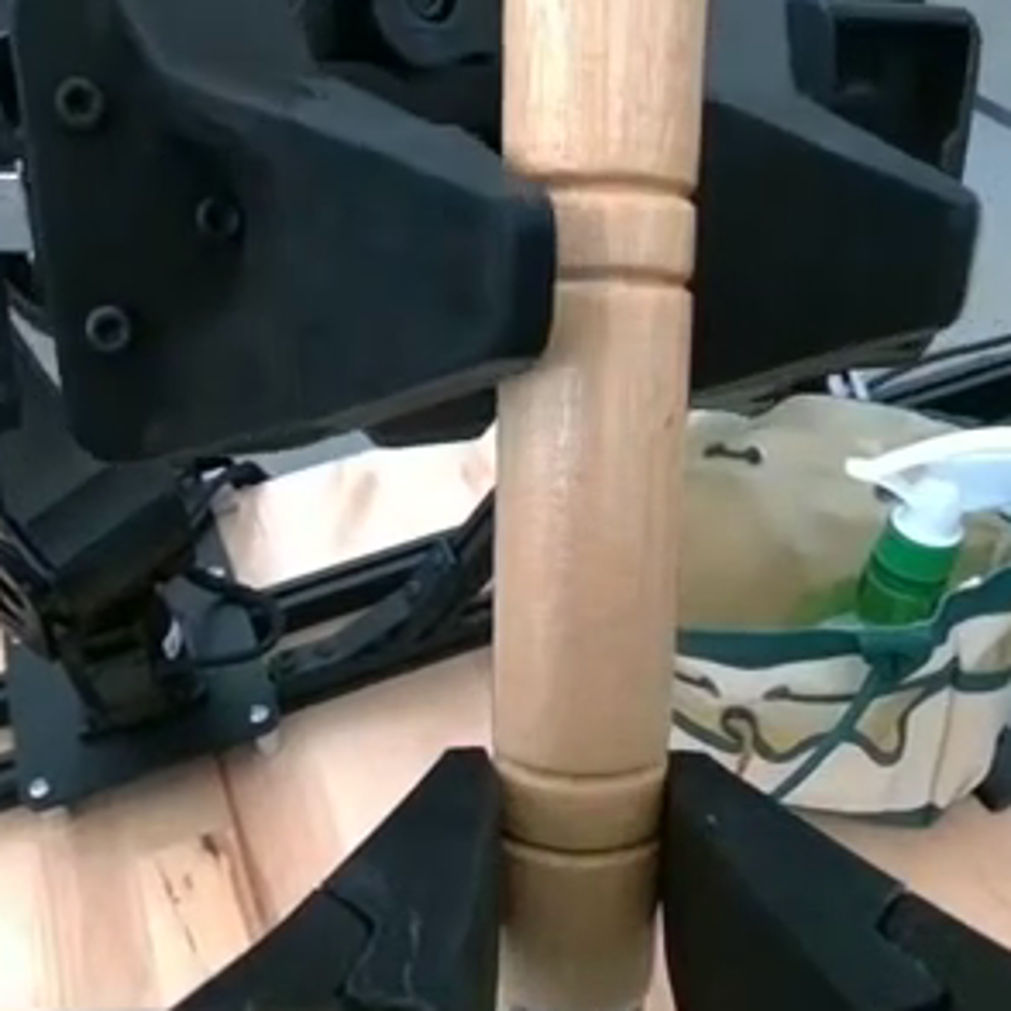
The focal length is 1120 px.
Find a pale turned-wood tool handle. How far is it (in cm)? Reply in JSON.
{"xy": [603, 46], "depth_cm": 8.5}
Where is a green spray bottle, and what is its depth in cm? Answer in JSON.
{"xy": [964, 472], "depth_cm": 41.6}
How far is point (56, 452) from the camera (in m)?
0.448
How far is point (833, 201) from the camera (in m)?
0.108
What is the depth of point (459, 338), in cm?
9.0
